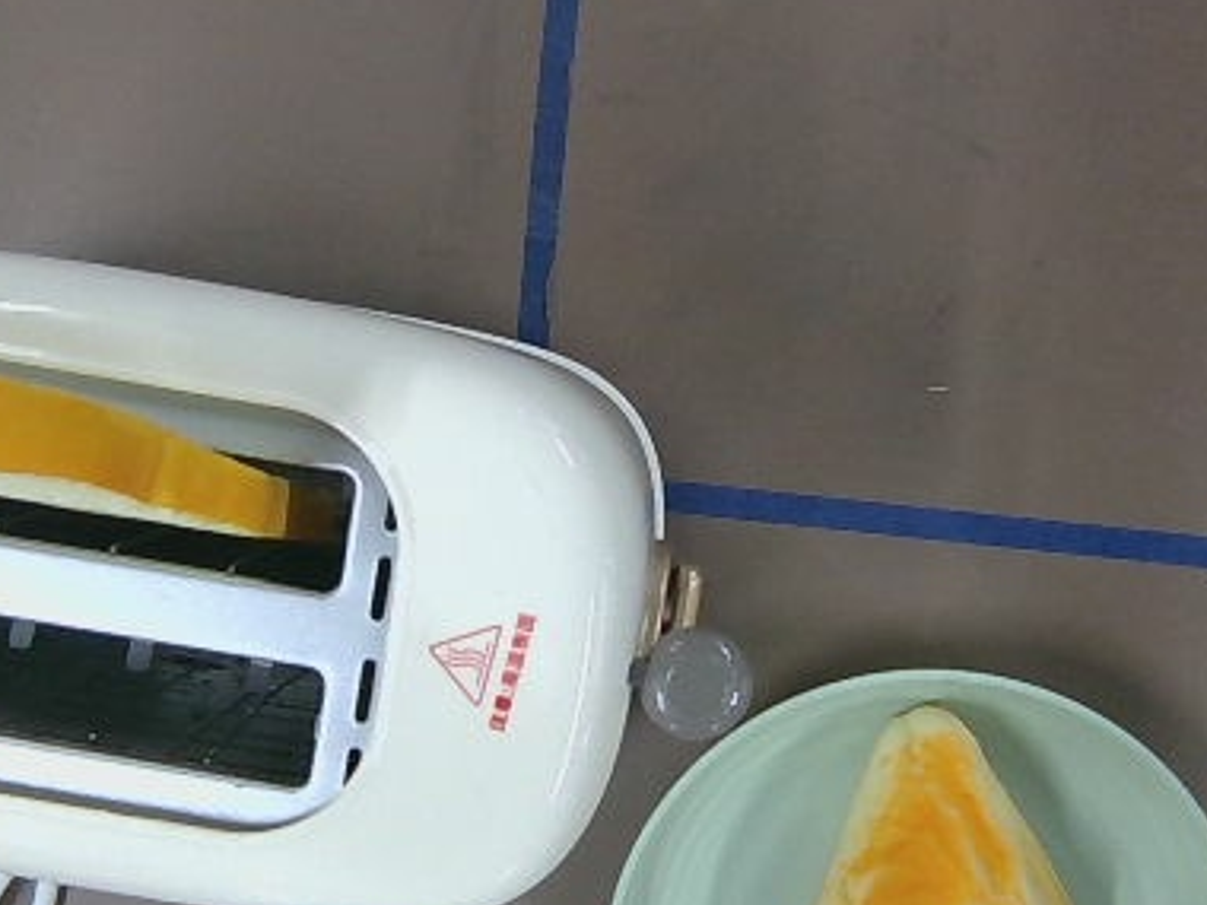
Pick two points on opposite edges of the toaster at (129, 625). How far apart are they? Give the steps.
Physical size ≈ 12.9 cm
Endpoints: (84, 884), (191, 280)
Apparent size = √((191 − 84)² + (884 − 280)²) = 613 px
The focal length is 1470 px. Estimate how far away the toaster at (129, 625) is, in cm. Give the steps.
Depth = focal length × physical size / apparent size = 1470 × 12.9 / 613 = 30.9 cm
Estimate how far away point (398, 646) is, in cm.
30.2
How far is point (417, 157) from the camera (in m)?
0.451
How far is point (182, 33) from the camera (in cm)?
44.9
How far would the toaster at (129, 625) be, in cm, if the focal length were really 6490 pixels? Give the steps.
Depth = focal length × physical size / apparent size = 6490 × 12.9 / 613 = 136.6 cm
